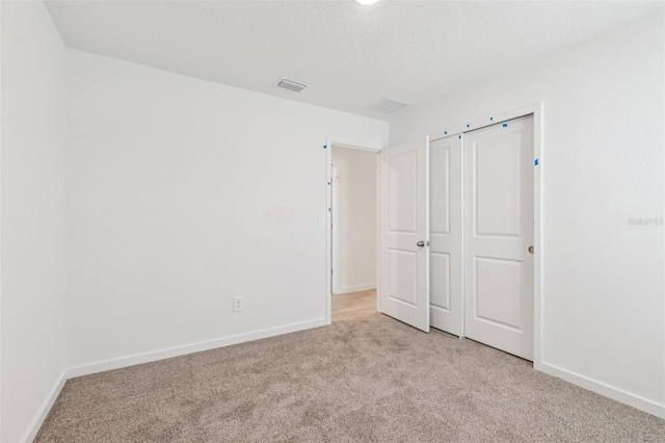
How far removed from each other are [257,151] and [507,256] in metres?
2.45

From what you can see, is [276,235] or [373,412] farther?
[276,235]

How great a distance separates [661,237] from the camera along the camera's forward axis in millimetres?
1804

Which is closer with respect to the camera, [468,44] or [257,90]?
[468,44]

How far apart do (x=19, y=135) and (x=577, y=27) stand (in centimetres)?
323

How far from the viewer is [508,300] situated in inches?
103

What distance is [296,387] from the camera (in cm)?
209

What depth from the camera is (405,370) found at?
7.62 ft

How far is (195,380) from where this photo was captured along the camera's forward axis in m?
2.19

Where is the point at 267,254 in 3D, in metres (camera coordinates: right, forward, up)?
(-0.64, 3.02, -0.32)

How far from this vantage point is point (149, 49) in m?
2.23

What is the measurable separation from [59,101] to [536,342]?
3835 millimetres

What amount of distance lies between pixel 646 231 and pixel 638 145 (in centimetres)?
53

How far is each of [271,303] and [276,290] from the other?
0.13 meters

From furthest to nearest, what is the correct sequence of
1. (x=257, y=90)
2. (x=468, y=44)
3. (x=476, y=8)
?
(x=257, y=90)
(x=468, y=44)
(x=476, y=8)

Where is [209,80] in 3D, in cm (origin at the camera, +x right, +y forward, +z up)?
(-110, 273, 125)

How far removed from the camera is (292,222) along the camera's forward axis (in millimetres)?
3158

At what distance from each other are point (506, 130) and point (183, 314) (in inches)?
124

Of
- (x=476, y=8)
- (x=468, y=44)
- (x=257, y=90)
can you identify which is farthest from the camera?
(x=257, y=90)

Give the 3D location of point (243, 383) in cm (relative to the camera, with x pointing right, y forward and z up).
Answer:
(-62, 215, -113)

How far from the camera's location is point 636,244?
190cm

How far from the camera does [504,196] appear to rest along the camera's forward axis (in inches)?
104
